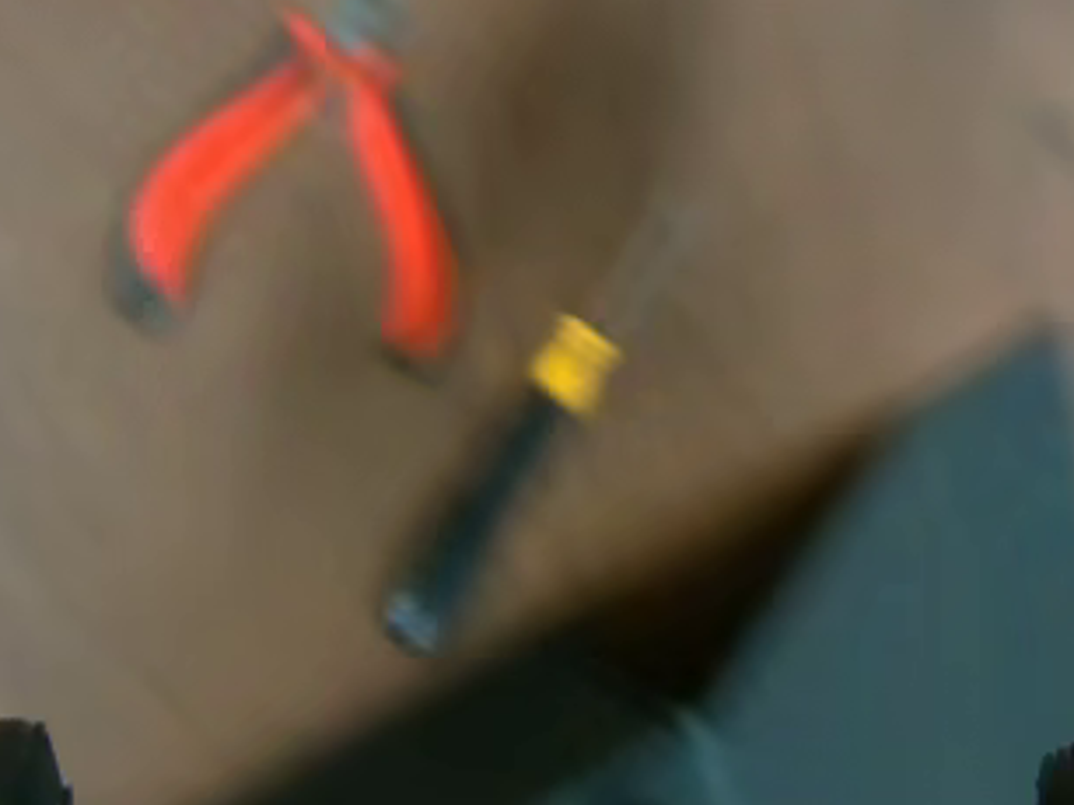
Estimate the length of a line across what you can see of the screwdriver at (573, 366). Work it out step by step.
Actual size ≈ 14.8 cm
Endpoints: (406, 645), (671, 205)
Size in pixels = √((671 − 406)² + (645 − 205)²) = 514 px
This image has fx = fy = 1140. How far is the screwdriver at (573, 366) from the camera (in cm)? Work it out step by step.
Distance from the camera = focal length × actual size ÷ size in pixels = 1140 × 14.8 ÷ 514 = 32.8 cm
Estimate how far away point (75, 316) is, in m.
0.261
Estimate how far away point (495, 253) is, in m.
0.312
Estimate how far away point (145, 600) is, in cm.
27.6
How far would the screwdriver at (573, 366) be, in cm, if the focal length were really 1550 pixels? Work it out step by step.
Distance from the camera = focal length × actual size ÷ size in pixels = 1550 × 14.8 ÷ 514 = 44.6 cm
